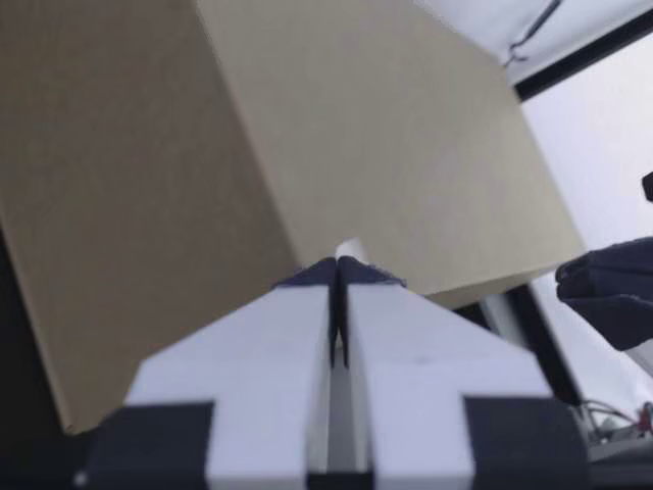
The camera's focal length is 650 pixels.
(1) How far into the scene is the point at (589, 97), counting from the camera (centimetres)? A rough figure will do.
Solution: 70 cm.
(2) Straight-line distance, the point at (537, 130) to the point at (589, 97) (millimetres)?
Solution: 64 mm.
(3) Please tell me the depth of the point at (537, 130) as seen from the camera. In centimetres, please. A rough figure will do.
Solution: 73 cm.
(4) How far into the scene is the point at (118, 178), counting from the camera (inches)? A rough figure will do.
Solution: 8 in.
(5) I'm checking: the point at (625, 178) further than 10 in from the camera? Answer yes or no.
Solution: Yes.
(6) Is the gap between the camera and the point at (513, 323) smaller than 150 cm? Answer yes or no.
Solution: Yes.
